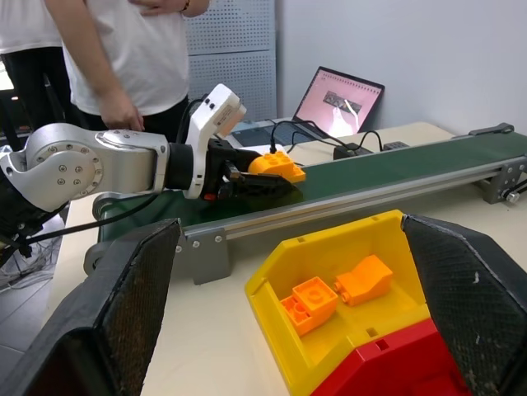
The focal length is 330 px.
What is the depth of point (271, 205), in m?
0.362
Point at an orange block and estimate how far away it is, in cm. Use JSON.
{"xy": [368, 282], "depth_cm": 32.9}
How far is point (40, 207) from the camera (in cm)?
26.8
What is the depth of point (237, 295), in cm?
34.5
